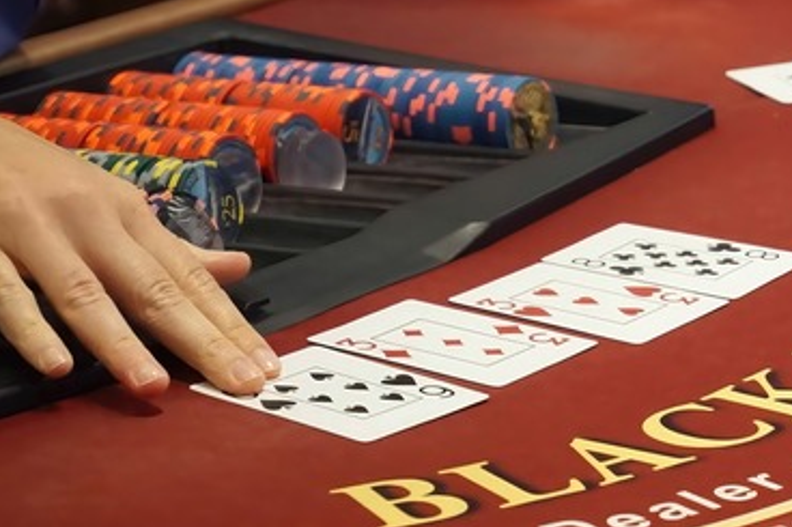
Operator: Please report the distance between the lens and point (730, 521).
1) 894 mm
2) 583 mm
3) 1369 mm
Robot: 1
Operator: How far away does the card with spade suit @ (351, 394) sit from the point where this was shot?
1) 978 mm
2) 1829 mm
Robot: 1
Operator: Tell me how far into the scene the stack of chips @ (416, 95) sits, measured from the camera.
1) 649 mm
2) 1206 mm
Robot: 2
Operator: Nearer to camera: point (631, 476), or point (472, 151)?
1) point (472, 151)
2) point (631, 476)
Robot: 2
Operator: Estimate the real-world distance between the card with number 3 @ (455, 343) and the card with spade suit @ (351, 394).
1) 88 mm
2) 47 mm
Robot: 2
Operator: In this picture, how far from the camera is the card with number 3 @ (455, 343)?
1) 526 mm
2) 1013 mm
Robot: 2
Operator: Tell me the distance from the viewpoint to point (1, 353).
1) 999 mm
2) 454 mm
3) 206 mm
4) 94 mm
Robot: 1
